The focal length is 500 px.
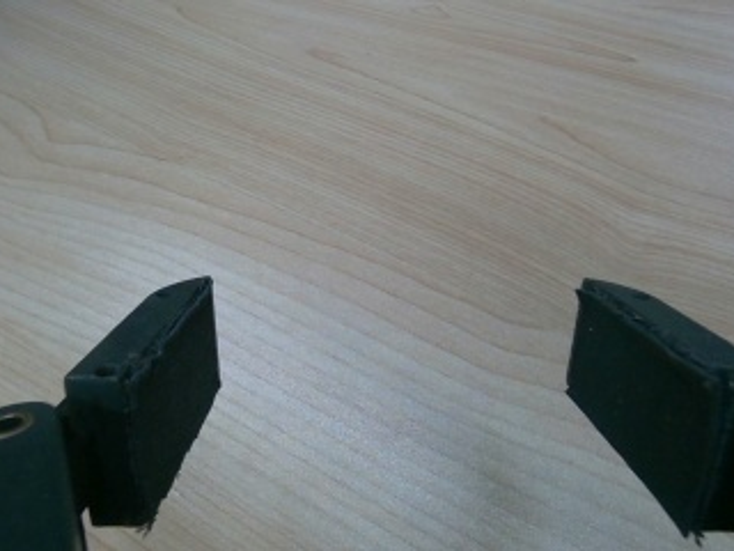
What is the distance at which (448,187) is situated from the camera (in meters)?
0.195

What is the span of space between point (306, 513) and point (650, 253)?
5.57 inches

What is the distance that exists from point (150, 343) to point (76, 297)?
12.3 cm

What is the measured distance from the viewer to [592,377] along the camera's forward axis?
91 millimetres

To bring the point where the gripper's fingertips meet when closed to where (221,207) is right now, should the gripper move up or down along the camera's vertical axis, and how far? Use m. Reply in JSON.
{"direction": "up", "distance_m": 0.033}

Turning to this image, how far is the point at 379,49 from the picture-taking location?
244 mm

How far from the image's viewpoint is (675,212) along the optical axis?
0.185 m

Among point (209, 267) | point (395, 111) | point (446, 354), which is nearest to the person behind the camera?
point (446, 354)

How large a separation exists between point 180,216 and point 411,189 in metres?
0.091

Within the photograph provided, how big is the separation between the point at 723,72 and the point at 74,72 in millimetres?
306

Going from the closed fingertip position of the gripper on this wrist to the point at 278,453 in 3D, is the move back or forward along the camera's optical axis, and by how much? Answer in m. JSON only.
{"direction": "forward", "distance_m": 0.030}

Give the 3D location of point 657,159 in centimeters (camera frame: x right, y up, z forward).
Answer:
(11.4, 4.6, 19.9)

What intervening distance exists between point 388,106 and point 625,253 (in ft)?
0.374

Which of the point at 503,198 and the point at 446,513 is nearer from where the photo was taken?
the point at 446,513

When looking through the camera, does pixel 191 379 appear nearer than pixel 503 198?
Yes

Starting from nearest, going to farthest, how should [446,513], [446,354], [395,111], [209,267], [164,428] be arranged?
[164,428] → [446,513] → [446,354] → [209,267] → [395,111]

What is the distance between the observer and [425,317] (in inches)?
6.49

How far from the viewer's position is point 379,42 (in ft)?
0.812

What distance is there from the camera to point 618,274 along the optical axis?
17.2 cm

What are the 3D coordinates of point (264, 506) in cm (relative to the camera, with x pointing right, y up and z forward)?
(-2.8, -6.3, 13.5)

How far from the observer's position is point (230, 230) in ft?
0.612

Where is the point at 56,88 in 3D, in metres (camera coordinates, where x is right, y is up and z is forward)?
(-0.153, 0.092, 0.238)

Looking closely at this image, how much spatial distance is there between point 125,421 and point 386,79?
20.5 cm

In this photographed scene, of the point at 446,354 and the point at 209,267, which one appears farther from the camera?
the point at 209,267

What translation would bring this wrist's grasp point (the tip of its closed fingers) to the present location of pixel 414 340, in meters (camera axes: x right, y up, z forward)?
(0.010, -0.015, 0.048)

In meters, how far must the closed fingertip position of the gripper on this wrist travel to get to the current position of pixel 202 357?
0.043

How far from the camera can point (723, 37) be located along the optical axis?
0.239m
